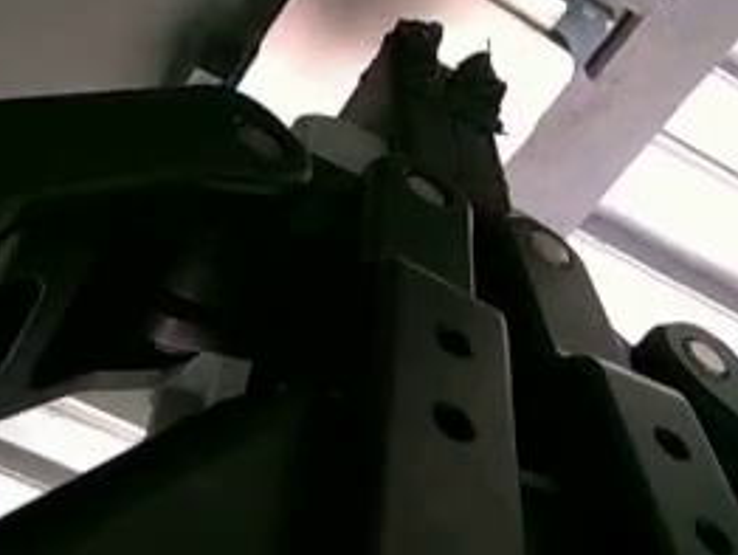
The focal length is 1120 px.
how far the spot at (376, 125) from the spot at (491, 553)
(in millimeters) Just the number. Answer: 86
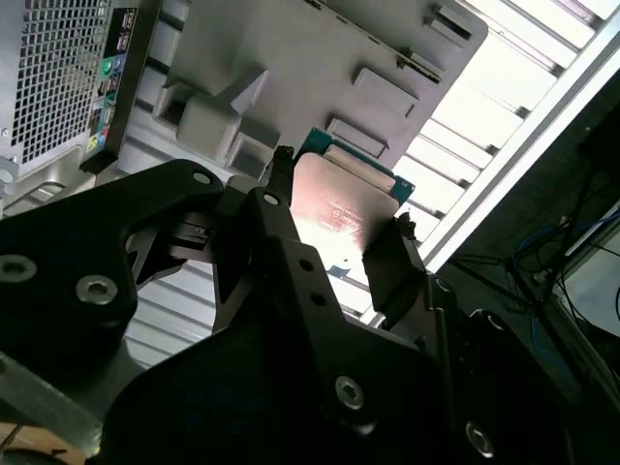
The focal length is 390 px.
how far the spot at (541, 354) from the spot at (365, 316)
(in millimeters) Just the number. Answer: 1555
